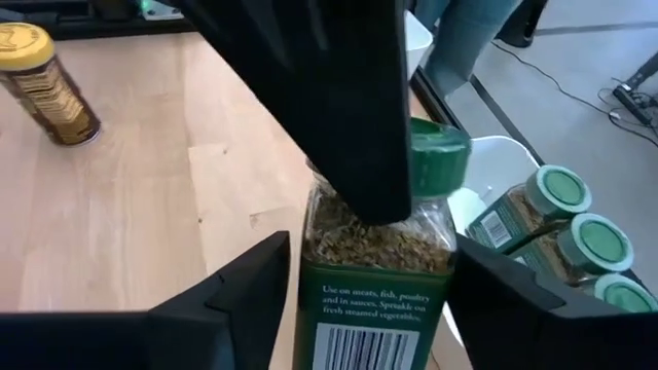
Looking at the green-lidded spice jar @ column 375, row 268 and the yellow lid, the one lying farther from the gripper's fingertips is the yellow lid.
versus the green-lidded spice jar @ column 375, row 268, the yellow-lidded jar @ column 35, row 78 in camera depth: farther
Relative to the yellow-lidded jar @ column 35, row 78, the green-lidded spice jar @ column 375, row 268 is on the right in the image.
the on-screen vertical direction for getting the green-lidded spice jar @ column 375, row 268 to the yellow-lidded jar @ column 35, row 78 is up
